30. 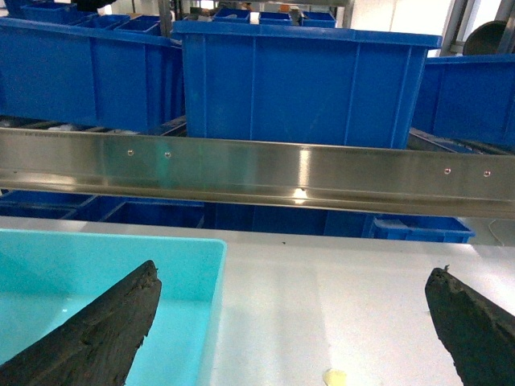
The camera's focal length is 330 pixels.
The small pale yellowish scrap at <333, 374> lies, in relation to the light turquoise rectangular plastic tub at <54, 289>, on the right side of it in the image.
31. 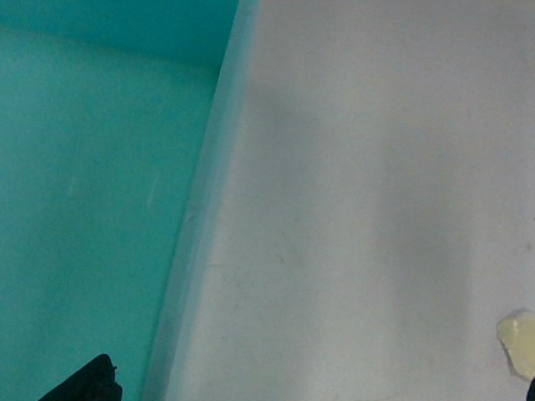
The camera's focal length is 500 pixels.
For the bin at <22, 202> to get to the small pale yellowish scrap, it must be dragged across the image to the right.
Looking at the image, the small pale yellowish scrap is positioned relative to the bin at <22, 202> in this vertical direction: down.
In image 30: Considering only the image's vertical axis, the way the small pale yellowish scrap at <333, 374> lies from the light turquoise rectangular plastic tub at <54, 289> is down.
